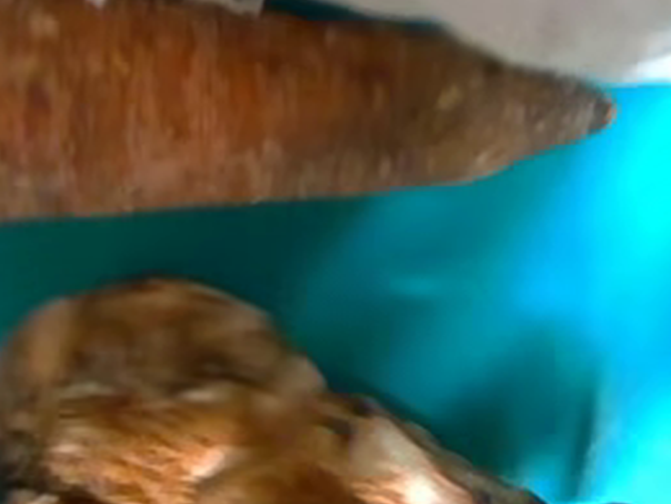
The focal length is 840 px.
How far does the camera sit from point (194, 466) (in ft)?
0.23

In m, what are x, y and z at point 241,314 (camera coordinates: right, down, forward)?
(-0.009, 0.006, 0.076)

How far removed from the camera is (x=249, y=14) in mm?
63

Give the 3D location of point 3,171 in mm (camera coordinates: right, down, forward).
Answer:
(-25, -6, 61)

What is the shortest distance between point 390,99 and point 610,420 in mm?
55

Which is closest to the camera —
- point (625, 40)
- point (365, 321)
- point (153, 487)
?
point (625, 40)

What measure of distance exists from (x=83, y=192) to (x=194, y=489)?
2.7 centimetres

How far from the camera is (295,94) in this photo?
0.06m

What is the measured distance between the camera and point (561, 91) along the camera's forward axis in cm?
6.8

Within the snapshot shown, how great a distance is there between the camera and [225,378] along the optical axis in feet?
0.24

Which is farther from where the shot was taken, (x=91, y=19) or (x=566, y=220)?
(x=566, y=220)

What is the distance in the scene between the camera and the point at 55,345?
0.07m

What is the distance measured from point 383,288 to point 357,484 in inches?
1.00

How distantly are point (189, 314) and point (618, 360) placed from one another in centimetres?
5.0

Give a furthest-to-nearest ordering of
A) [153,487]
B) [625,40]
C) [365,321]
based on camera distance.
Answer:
[365,321], [153,487], [625,40]

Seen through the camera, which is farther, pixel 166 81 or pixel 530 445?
pixel 530 445

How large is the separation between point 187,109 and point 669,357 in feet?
0.21

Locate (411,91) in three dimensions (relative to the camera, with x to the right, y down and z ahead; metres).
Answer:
(0.006, -0.012, 0.064)

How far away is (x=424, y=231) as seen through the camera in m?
0.09

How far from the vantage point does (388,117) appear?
0.212 ft

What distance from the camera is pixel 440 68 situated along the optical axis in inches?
2.54

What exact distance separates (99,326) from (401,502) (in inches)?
1.19
